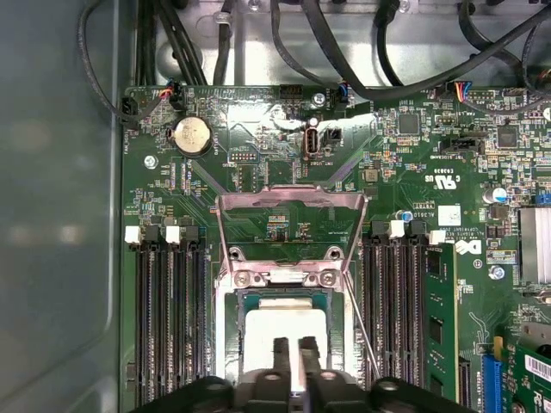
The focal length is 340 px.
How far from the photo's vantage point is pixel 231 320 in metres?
0.187

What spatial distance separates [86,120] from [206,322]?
0.120 m

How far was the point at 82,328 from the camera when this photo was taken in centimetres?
15.5

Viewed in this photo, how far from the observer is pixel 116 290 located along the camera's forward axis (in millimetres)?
186

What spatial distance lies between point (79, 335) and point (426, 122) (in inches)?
8.34

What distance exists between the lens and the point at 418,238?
0.598ft

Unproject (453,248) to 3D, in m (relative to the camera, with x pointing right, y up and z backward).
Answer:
(0.085, -0.018, -0.161)

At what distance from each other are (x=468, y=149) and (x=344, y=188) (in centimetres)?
7.4

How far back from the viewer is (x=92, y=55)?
165 millimetres

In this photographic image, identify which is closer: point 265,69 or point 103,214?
point 103,214

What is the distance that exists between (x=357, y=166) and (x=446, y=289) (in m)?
0.080

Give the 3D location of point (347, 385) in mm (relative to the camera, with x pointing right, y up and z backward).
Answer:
(22, -52, -100)

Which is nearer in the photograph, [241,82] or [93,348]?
[93,348]

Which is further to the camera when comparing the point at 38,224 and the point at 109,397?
the point at 109,397

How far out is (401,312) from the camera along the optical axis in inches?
7.43

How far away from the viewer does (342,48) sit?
8.36 inches

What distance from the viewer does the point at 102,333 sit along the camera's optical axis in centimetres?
17.2
